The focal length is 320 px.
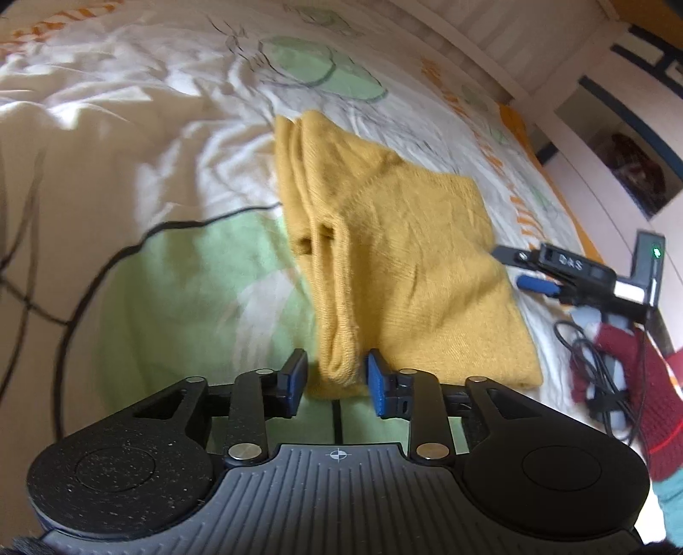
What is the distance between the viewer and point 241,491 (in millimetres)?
48

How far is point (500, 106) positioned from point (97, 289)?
56.19 inches

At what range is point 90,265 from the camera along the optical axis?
0.103 m

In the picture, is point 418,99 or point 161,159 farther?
point 418,99

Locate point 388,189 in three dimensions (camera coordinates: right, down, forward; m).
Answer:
(0.036, -0.068, 0.219)

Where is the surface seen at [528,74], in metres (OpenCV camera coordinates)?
(0.854, -0.943, 0.997)

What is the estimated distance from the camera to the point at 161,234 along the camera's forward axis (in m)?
0.133

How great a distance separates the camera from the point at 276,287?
0.512 feet

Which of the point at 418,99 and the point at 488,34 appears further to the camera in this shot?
the point at 488,34

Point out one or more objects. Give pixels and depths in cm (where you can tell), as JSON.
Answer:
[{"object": "black cable", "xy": [598, 354]}, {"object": "mustard-yellow knit garment", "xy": [406, 255], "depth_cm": 18.8}, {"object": "dark red sleeve", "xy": [660, 402]}, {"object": "bed cover", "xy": [127, 149], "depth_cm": 14.1}]

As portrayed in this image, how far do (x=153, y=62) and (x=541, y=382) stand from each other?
434 millimetres

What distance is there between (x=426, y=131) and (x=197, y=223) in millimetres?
424

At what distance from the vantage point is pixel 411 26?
2.935 ft

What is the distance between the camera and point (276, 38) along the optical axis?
1.339 ft

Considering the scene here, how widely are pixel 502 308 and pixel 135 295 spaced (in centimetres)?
23.3

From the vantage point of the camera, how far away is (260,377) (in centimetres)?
9.7

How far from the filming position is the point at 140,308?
11.2cm

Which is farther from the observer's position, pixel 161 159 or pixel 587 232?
pixel 587 232
